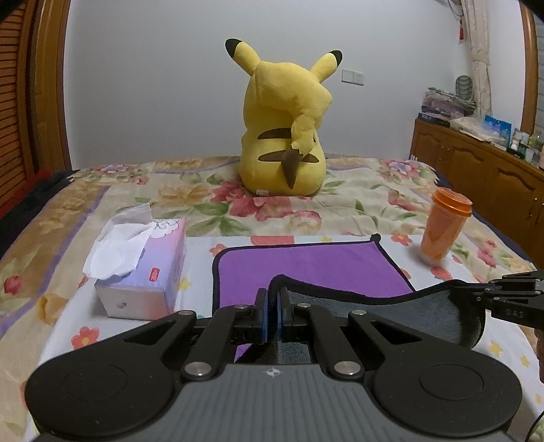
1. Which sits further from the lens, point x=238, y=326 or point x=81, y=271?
Point x=81, y=271
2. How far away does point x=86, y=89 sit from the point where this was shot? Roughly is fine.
Approximately 108 cm
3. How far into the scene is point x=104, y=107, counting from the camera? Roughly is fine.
Approximately 119 cm
